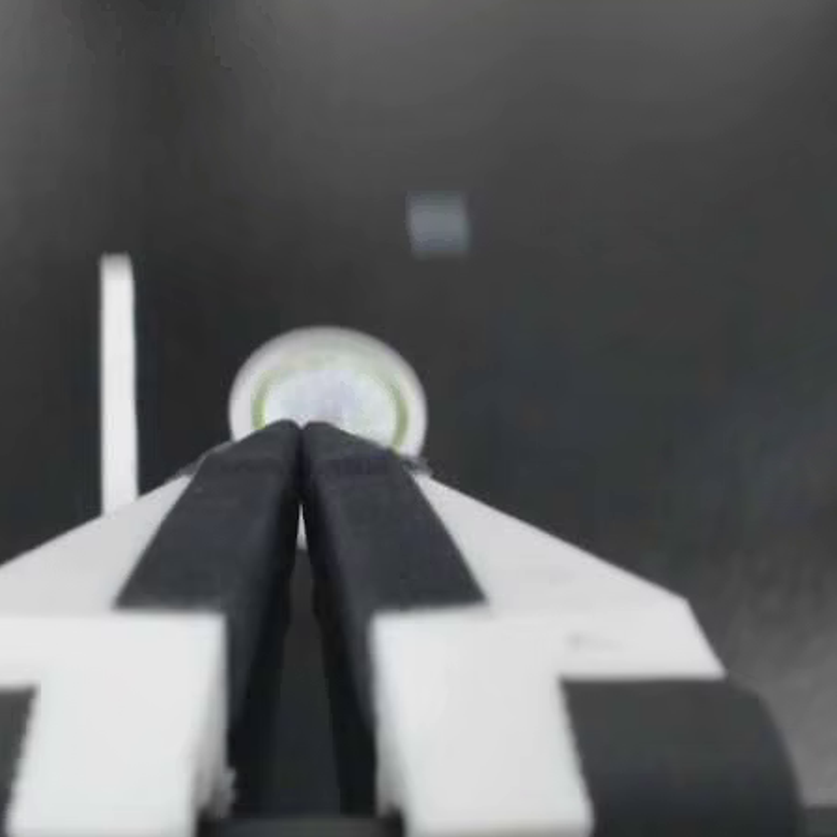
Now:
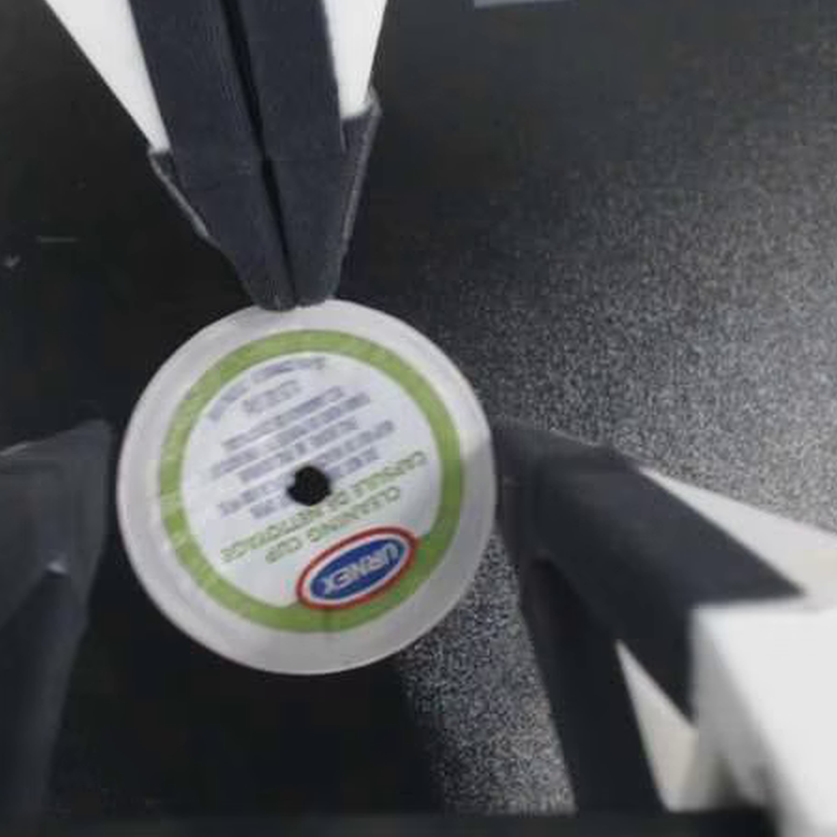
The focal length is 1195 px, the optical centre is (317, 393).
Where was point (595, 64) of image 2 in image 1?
[483, 262]
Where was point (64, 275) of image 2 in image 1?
[183, 361]
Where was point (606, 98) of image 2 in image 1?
[489, 278]
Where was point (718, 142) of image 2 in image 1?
[553, 300]
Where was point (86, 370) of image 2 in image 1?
[194, 409]
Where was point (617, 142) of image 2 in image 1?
[496, 300]
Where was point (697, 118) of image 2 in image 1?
[541, 288]
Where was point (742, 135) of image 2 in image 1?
[567, 297]
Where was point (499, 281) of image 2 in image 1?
[430, 367]
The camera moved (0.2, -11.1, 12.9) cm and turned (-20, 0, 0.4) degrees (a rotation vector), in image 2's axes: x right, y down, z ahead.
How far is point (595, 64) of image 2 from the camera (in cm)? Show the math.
In image 1: (483, 262)
Lens distortion: small
With the camera's turn undone = (483, 262) rotated by (20, 0, -0.4) degrees = (498, -198)
Shift in y = -198 - 64 = -262 px
Pixels from centre = -198 - 393 = -591 px
Depth = (focal length · move down - pixels from centre · move ahead) / shift = (1195 · (-11.1) - (-591) · 12.9) / (-262) = (-13264.5 - (-7623.9)) / (-262) = -5640.6 / (-262) = 21.5 cm
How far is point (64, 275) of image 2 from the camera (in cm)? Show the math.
In image 1: (183, 361)
Lens distortion: small
With the camera's turn undone = (183, 361) rotated by (20, 0, -0.4) degrees = (171, -77)
Shift in y = -77 - 275 = -352 px
Pixels from centre = -77 - 393 = -470 px
Depth = (focal length · move down - pixels from centre · move ahead) / shift = (1195 · (-11.1) - (-470) · 12.9) / (-352) = (-13264.5 - (-6063)) / (-352) = -7201.5 / (-352) = 20.5 cm
